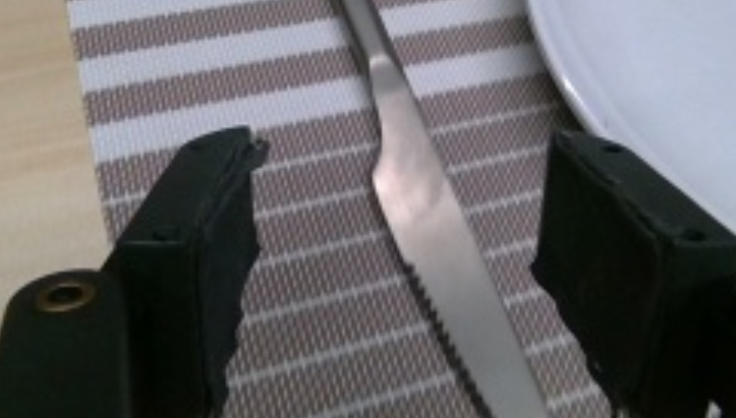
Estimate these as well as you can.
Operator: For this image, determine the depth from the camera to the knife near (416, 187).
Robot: Around 17.6 centimetres.
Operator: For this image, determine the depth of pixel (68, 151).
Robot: Around 16.8 centimetres.
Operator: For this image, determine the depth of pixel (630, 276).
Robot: Around 8.1 centimetres.
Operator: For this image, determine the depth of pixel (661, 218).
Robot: Around 7.8 centimetres.
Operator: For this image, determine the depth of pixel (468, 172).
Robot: Around 18.3 centimetres.
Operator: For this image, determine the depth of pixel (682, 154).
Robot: Around 18.9 centimetres.
